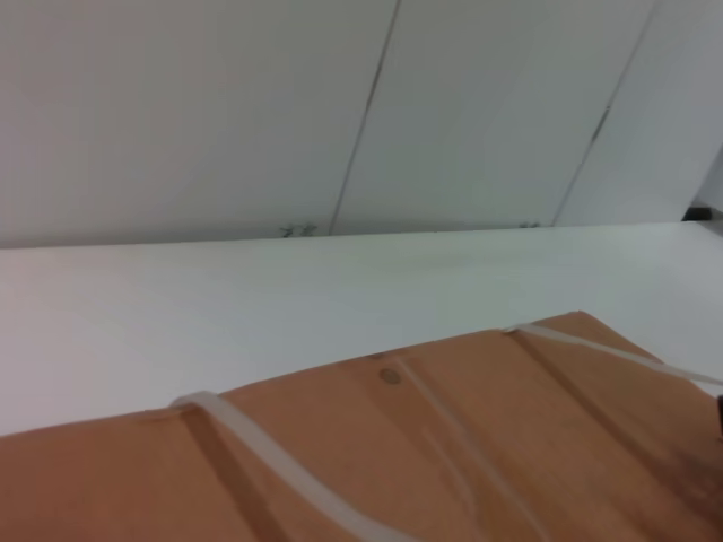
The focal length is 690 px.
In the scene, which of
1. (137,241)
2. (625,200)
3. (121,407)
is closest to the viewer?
(121,407)

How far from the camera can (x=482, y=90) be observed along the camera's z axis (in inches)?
25.47

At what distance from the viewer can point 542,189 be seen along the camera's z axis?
2.515 ft

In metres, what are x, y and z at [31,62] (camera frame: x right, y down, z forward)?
(-0.201, -0.132, 0.432)

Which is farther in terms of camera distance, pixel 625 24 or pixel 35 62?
pixel 625 24

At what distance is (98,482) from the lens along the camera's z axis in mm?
312

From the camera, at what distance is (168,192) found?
0.533m

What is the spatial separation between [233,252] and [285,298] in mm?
70

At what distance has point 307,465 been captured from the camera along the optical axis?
1.162ft

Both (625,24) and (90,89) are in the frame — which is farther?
(625,24)

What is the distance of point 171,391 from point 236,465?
0.249 feet

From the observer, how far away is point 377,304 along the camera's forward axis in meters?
0.541

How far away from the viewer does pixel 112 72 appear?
1.514ft

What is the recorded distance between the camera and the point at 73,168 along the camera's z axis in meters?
0.484

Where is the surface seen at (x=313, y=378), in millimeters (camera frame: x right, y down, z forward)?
(-25, 64, 420)

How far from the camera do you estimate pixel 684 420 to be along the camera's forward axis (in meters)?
0.492

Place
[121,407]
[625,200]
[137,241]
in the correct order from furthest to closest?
[625,200], [137,241], [121,407]

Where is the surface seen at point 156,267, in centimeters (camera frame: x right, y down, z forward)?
(-14.3, -0.5, 49.9)

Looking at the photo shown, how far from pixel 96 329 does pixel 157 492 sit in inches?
5.68

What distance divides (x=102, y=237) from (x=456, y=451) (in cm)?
30.9

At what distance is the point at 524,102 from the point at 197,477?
0.503m

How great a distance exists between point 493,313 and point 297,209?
0.636 ft
